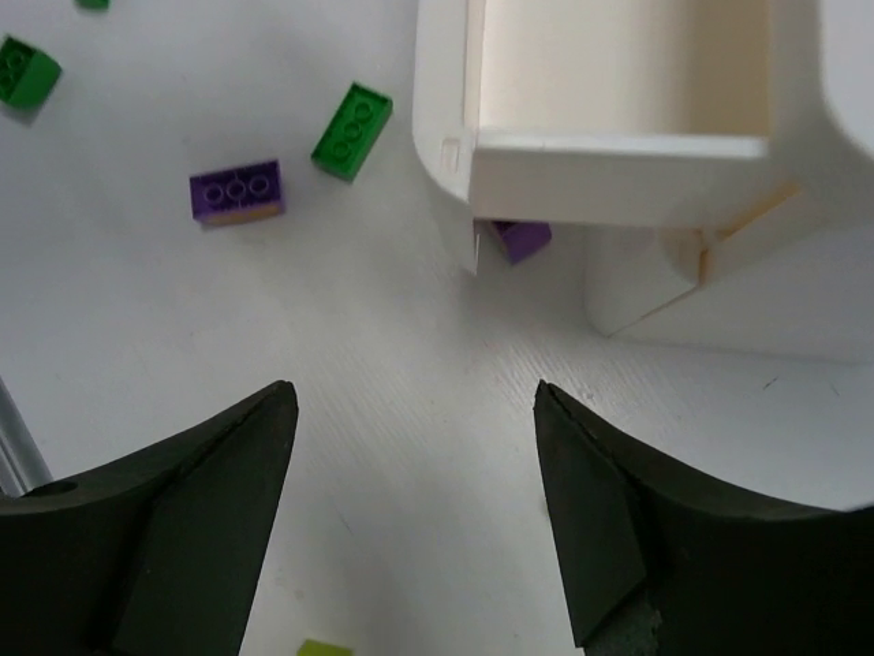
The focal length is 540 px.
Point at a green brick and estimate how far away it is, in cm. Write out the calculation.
Position in the image: (362, 115)
Opposite edges: (329, 173), (375, 92)
Size in pixels = √((375 - 329)² + (173 - 92)²) = 93 px
Physical size ≈ 6.8 cm
Depth = focal length × physical size / size in pixels = 540 × 6.8 / 93 = 39.5 cm
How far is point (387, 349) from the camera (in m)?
0.360
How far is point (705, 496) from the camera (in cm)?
7.4
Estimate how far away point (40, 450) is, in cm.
36.8
